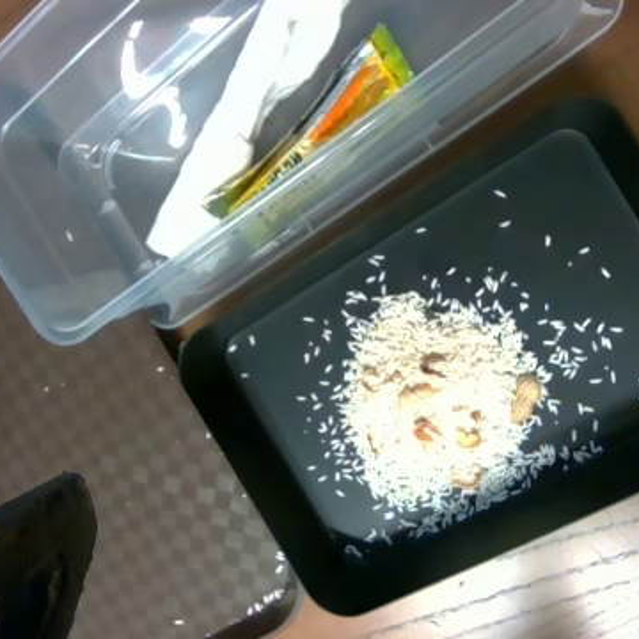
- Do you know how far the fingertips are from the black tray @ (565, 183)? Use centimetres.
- ~25.8 cm
